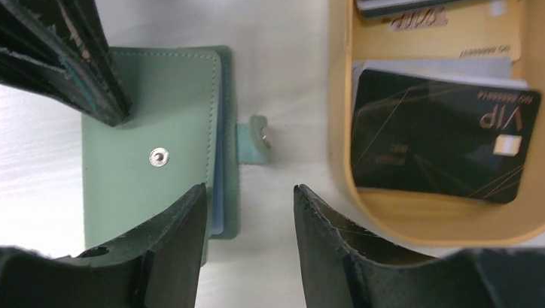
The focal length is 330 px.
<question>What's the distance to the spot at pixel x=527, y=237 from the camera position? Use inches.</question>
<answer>5.6 in.</answer>
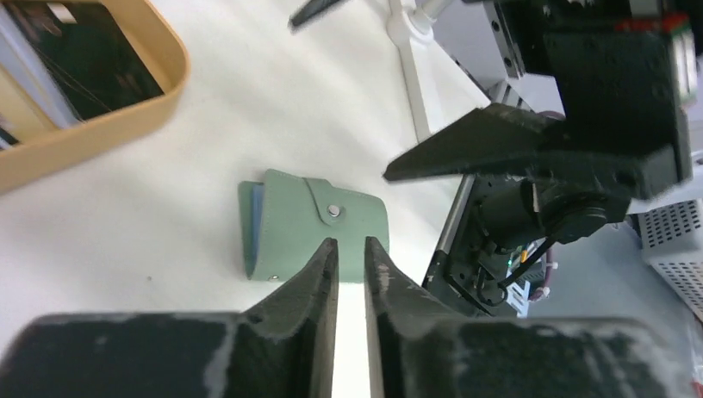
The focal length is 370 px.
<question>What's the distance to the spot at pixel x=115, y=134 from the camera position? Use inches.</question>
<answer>8.5 in.</answer>
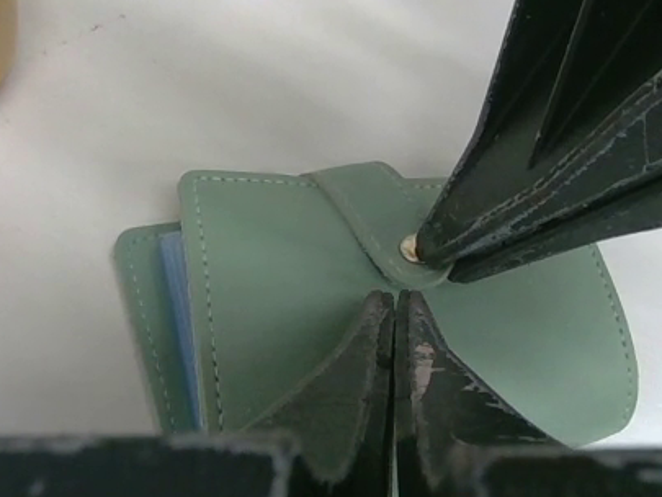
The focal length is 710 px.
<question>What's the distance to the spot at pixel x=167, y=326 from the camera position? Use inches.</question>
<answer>6.2 in.</answer>
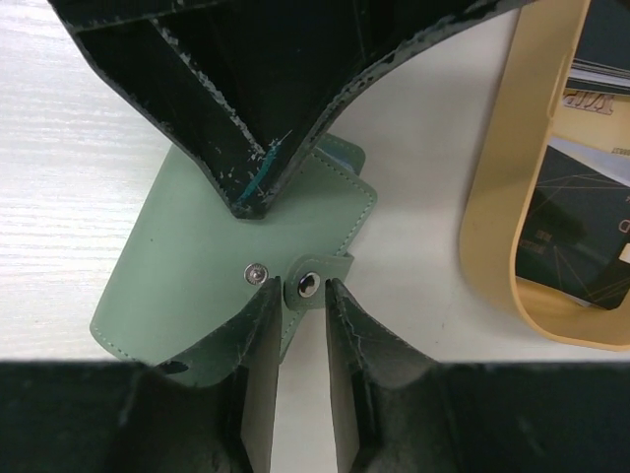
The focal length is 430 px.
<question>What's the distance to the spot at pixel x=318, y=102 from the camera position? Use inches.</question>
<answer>3.9 in.</answer>
